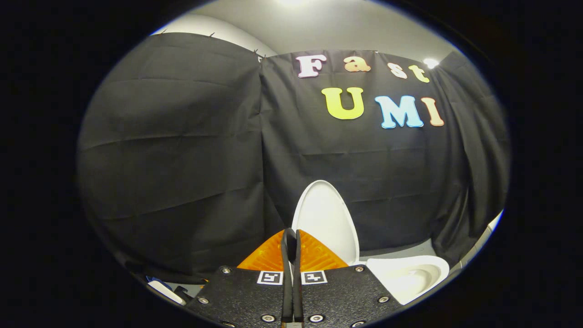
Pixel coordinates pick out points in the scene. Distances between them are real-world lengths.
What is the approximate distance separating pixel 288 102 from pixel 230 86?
0.47 meters

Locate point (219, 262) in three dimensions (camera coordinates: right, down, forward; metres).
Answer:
(-0.412, 0.573, 0.576)

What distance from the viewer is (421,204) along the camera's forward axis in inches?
32.75

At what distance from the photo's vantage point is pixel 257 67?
1060 mm

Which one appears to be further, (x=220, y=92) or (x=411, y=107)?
(x=411, y=107)

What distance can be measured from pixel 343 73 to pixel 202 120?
1.18m

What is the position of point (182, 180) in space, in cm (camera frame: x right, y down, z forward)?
(-51.6, 5.2, 53.5)

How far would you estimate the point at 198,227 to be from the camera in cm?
55.5

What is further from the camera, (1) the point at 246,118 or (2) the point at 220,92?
(1) the point at 246,118

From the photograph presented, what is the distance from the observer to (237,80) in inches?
33.78

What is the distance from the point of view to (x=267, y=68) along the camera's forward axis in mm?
1082

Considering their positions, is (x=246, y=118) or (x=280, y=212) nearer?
(x=246, y=118)

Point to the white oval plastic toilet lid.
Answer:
[325,218]

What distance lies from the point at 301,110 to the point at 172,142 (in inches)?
35.86

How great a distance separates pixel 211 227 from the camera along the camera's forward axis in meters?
0.61

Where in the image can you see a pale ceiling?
(328, 27)

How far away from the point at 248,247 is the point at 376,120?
52.22 inches

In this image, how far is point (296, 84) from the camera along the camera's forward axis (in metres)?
1.06

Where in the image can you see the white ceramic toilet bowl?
(410,275)

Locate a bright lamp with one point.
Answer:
(430, 62)

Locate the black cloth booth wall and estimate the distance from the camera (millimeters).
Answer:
(182,150), 545 millimeters

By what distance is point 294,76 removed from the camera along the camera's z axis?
3.519 feet
